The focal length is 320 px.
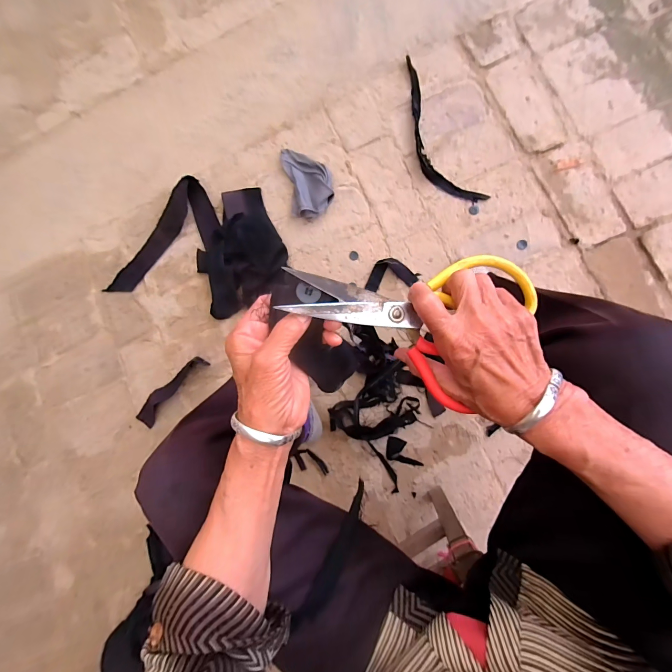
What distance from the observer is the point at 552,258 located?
0.715m

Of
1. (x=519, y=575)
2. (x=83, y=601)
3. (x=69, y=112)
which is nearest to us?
(x=519, y=575)

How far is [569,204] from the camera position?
0.715 metres

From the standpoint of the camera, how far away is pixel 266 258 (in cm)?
75.2

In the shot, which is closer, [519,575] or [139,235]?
[519,575]

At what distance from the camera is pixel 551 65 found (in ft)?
2.440

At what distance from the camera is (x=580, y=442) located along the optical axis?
0.237m

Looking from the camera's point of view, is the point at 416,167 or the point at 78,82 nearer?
the point at 416,167

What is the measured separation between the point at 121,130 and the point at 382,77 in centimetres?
69.9

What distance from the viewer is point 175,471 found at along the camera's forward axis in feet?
1.024

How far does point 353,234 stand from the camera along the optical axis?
0.774 metres

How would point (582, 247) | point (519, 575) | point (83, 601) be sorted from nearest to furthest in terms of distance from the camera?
point (519, 575), point (582, 247), point (83, 601)

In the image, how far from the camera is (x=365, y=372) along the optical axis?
74.5 cm

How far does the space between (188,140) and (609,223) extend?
1028 mm

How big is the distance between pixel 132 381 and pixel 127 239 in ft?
1.218

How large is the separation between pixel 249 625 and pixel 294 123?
94.8 centimetres

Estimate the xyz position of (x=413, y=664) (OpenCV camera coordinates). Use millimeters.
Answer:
(71, 300, 296)

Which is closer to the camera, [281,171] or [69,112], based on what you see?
[281,171]

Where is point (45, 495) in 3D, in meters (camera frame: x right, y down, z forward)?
(-0.751, 0.412, 0.835)

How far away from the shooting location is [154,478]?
31.4 cm

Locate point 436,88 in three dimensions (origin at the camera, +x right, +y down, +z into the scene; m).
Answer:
(0.241, -0.592, 0.774)

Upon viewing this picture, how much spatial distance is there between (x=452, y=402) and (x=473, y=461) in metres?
0.522

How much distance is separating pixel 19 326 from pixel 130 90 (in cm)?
71.4
